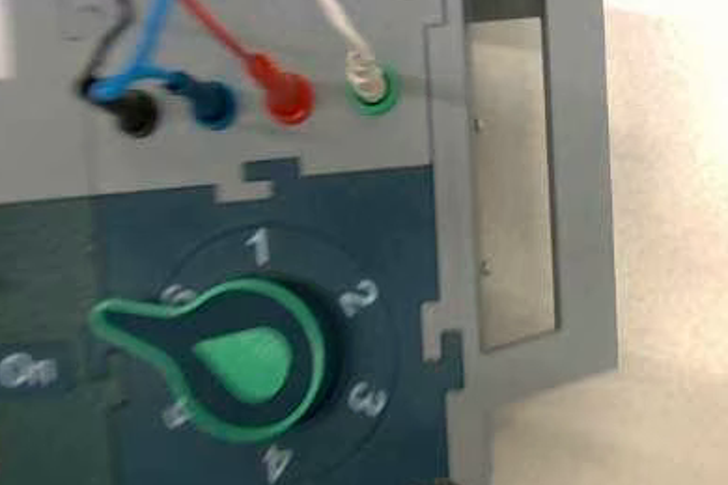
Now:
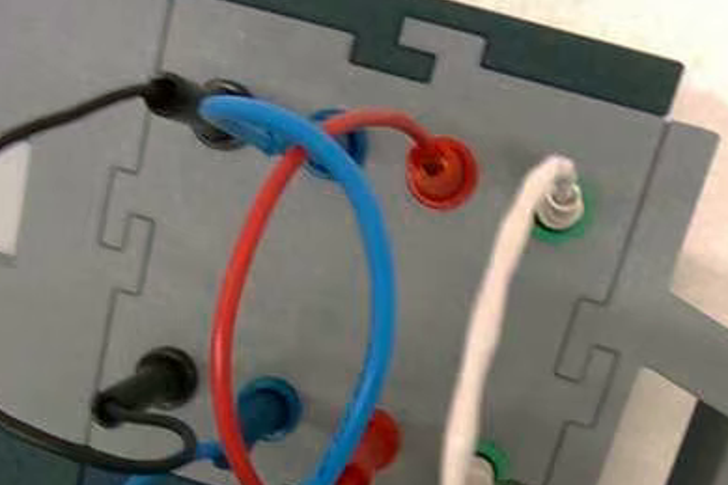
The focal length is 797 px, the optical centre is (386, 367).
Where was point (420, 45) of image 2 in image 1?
out of view
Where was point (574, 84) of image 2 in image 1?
out of view
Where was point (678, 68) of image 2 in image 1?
out of view
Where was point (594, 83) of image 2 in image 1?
out of view
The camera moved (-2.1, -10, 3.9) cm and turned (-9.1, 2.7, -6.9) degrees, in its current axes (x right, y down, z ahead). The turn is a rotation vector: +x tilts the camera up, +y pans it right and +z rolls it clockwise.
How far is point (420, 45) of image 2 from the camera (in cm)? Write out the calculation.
In image 1: out of view, so can't triangulate
Depth by eye ≈ 15.4 cm
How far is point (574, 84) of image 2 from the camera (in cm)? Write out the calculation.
In image 1: out of view, so can't triangulate
Depth by eye ≈ 15.2 cm
